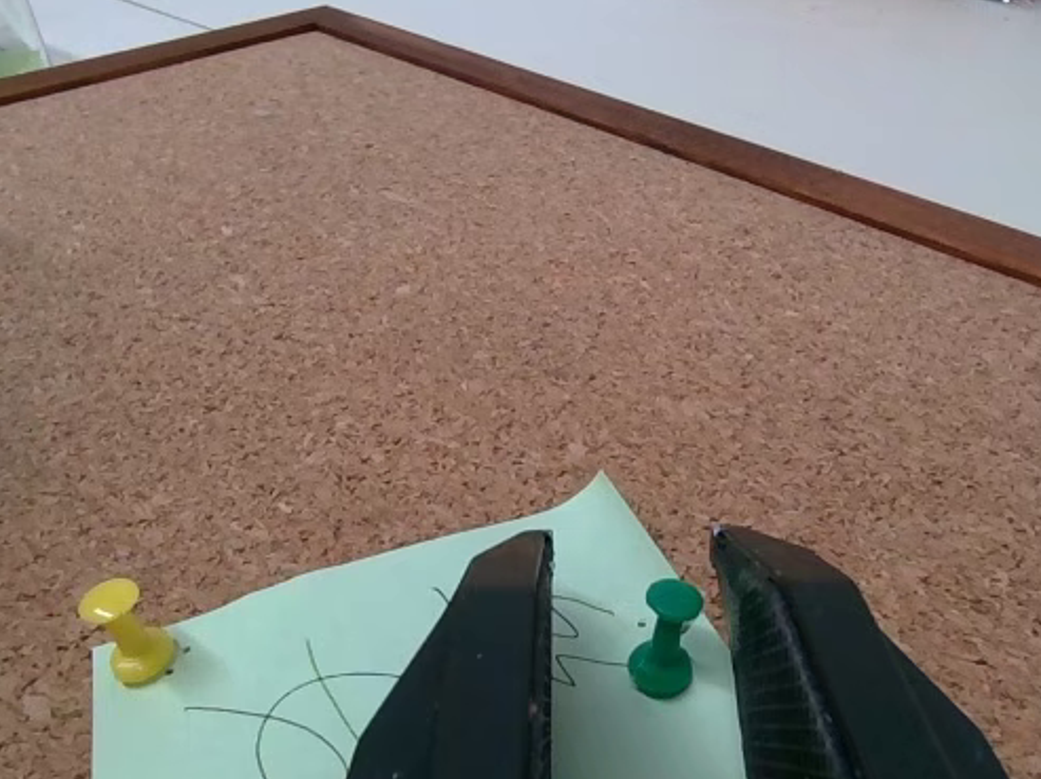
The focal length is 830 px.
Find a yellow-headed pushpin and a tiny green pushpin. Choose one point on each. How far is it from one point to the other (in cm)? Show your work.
Yellow-headed pushpin: pixel (146, 651), depth ≈ 10.2 cm
Tiny green pushpin: pixel (657, 666), depth ≈ 9.9 cm
Difference across the image ≈ 6.2 cm
Depth difference = 10.2 - 9.9 = 0.3 cm
Total distance = √(difference across the image² + depth difference²) = √(6.2² + 0.3²) = 6.2 cm
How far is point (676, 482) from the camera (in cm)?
12.9
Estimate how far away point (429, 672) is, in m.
0.073
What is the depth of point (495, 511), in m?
0.124
